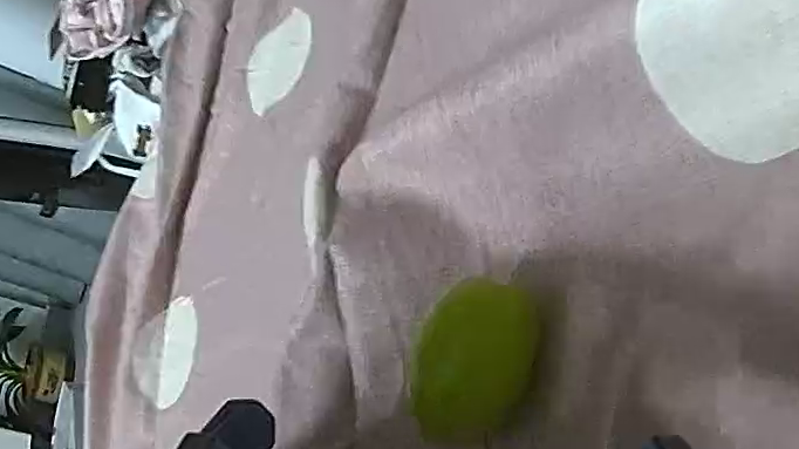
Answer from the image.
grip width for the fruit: 37 mm
